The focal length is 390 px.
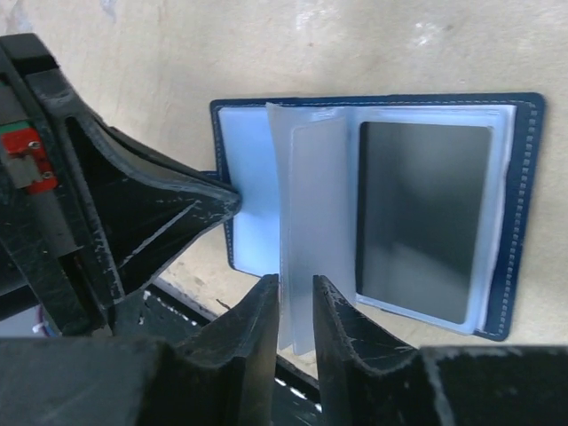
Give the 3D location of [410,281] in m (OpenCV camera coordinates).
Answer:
(0.058, 0.032, 0.175)

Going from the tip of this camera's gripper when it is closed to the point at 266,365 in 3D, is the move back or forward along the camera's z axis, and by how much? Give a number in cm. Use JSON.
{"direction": "back", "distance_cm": 4.3}

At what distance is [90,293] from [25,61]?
86mm

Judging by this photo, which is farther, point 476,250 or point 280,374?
point 280,374

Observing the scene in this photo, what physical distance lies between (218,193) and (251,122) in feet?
0.130

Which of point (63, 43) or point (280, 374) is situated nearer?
point (280, 374)

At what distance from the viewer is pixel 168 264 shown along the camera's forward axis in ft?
0.630

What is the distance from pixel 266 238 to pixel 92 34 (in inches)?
7.27

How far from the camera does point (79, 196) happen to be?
125 millimetres

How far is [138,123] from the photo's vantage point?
26.3 centimetres

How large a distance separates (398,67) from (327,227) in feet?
0.241

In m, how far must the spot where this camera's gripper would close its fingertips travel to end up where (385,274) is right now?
0.056

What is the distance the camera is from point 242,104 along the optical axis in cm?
20.4

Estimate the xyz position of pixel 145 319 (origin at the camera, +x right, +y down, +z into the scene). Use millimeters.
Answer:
(-114, 88, 323)

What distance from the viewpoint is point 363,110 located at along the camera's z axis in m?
0.170

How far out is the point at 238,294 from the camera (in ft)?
0.844

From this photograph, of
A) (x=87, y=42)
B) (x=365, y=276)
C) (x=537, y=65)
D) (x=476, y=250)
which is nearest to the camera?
(x=537, y=65)

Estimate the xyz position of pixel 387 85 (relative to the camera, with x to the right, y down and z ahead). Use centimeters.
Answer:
(4.4, -5.5, 16.4)

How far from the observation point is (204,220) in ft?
0.660

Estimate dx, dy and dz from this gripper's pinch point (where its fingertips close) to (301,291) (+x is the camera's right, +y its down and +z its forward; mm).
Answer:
(3, 4, 10)

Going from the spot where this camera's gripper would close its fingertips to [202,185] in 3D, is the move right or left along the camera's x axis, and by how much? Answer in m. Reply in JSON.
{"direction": "left", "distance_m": 0.042}

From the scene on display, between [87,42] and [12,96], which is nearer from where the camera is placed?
[12,96]

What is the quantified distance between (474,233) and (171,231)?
0.448ft

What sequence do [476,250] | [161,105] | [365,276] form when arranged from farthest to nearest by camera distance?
[161,105] → [365,276] → [476,250]

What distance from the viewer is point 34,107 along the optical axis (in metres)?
0.106

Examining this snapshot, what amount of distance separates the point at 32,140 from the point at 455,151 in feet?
0.466

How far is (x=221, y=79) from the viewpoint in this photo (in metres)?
0.213
